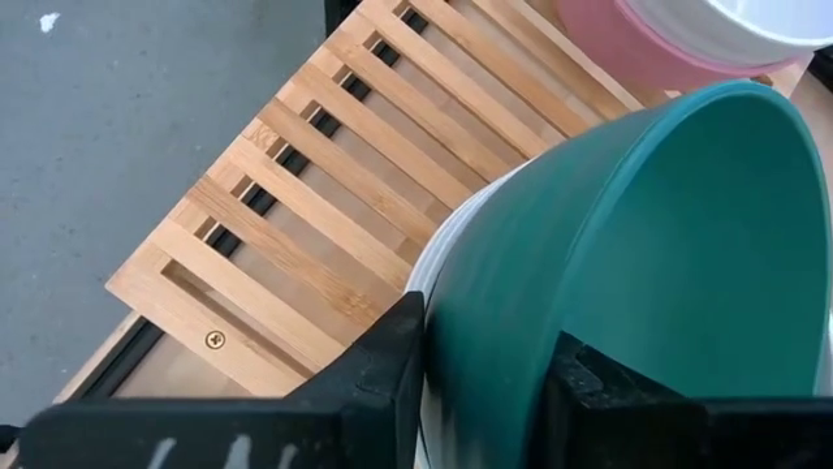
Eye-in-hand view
Toward the pink bowl @ (x=643, y=60), the teal bowl @ (x=646, y=242) must move in the image in this vertical direction: up.
Horizontally, the teal bowl @ (x=646, y=242) falls on this side of the gripper in the photo: right
Increasing the gripper's distance from the white bowl @ (x=738, y=33) requires a lateral move to the left.
Considering only the image's vertical axis, the way the white bowl @ (x=738, y=33) lies from the teal bowl @ (x=646, y=242) is up.
In the image, the sideways direction toward the pink bowl @ (x=643, y=60) for the gripper is right.
